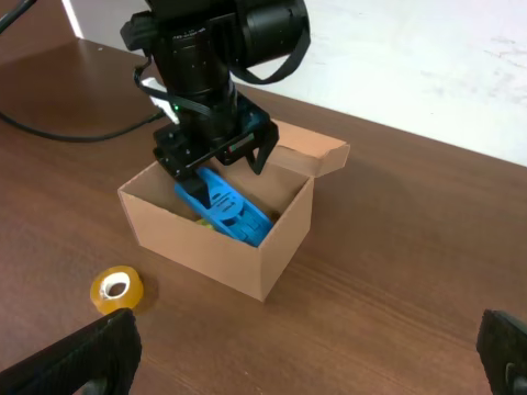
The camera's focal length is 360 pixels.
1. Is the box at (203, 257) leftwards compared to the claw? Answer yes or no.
Yes
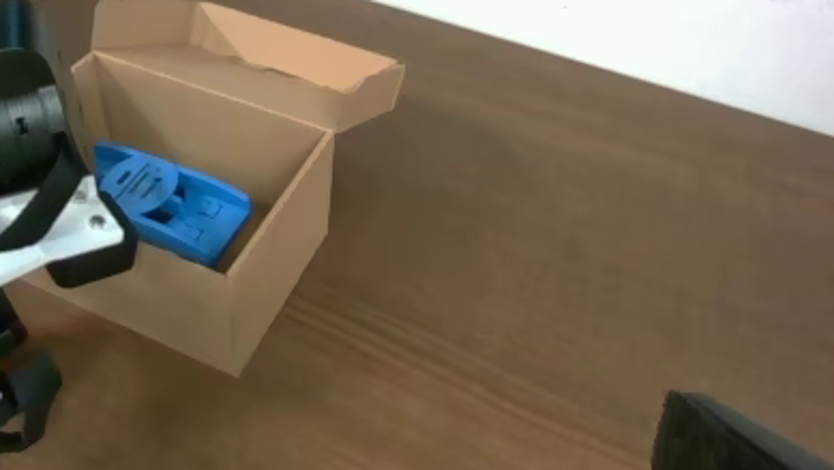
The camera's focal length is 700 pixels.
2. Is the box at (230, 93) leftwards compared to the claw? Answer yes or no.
Yes
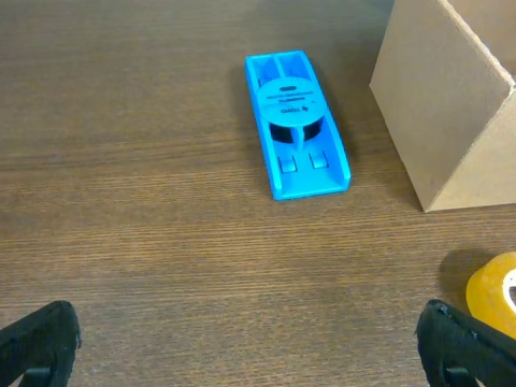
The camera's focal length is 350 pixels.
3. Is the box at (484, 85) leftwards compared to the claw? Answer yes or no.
No
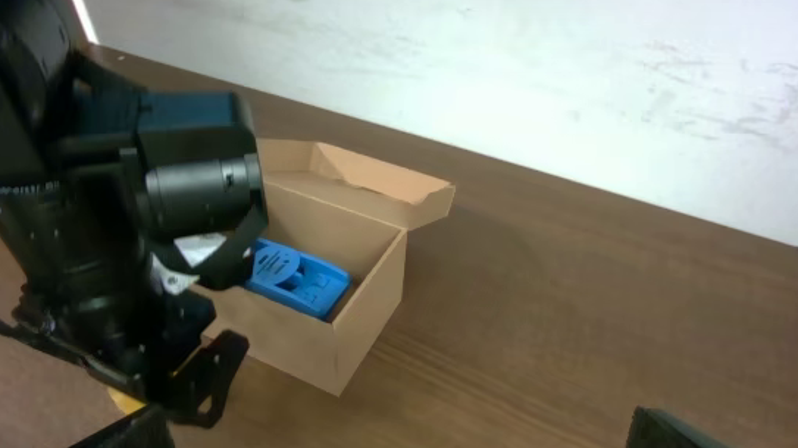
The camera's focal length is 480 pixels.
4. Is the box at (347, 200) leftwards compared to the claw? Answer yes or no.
Yes
